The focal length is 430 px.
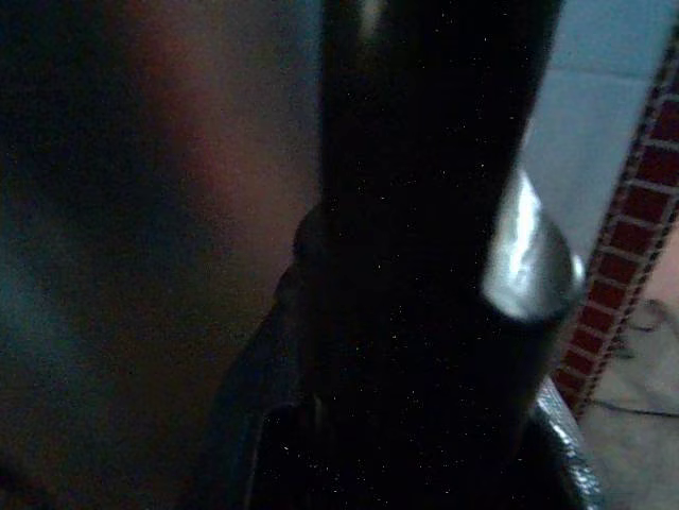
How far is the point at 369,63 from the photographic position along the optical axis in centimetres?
5.6

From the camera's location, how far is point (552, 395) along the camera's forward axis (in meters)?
0.065

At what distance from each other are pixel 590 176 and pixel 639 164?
56 millimetres

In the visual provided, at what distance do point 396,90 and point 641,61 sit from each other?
520 mm

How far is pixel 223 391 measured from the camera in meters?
0.064

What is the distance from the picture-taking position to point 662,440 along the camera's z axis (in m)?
0.855

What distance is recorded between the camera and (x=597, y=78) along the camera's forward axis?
47.9 centimetres

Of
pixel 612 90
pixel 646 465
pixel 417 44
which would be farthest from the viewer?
pixel 646 465

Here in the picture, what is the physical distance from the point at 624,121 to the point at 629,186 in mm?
77

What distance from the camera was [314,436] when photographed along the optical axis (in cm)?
6.0

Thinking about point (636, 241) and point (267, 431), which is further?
point (636, 241)

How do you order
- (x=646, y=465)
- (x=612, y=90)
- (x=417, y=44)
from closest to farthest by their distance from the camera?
(x=417, y=44) → (x=612, y=90) → (x=646, y=465)

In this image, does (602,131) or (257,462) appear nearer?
(257,462)

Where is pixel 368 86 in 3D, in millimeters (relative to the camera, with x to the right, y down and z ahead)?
(3, -22, 57)

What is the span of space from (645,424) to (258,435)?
107.6 centimetres

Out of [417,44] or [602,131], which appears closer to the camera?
[417,44]

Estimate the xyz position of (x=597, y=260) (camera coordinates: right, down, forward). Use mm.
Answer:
(341, 8, 586)

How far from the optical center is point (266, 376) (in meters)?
0.064

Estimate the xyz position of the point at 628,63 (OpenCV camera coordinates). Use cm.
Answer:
(29.5, -19.9, 45.3)

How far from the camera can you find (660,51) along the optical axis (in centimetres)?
43.2

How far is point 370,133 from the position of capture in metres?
0.058

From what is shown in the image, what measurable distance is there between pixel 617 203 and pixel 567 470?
22.47 inches
